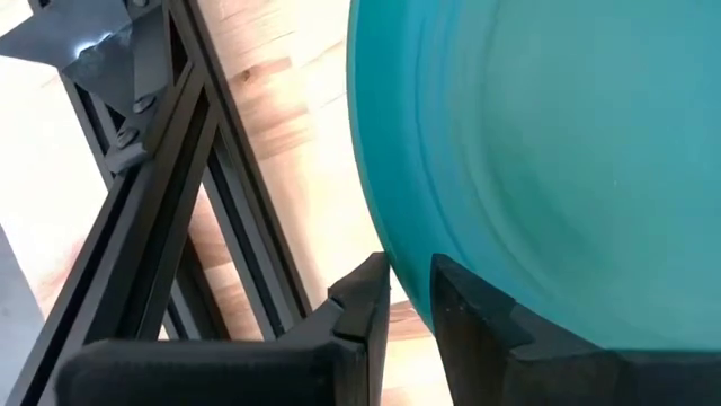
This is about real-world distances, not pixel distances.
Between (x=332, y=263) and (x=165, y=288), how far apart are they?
85 millimetres

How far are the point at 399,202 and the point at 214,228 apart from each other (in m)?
0.120

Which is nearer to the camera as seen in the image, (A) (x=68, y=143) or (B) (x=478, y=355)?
(B) (x=478, y=355)

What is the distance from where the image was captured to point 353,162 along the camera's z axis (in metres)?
0.172

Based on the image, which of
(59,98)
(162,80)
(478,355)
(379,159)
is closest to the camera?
(478,355)

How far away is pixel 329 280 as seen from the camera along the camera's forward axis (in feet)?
0.600

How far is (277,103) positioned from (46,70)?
0.487 feet

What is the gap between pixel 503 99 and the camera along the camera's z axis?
129mm

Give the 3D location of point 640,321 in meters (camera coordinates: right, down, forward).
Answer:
(0.097, 0.040, 0.127)

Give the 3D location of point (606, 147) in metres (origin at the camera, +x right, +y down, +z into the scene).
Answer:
(0.086, -0.021, 0.127)

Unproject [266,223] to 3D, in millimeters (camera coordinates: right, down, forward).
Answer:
(-47, 8, 175)

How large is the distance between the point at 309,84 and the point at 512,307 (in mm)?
140

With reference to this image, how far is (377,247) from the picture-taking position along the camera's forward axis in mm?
175

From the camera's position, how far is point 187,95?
0.150 m

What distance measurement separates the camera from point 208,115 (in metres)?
0.158

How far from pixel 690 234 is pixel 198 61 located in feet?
0.679

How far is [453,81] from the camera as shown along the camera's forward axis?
4.97 inches

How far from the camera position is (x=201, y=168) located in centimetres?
14.3

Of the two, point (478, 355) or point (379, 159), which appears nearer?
point (478, 355)

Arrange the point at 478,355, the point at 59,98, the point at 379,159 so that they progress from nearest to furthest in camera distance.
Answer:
the point at 478,355 < the point at 379,159 < the point at 59,98

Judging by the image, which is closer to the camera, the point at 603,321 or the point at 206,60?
the point at 603,321

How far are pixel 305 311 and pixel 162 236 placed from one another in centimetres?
8.6

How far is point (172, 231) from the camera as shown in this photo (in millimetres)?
119
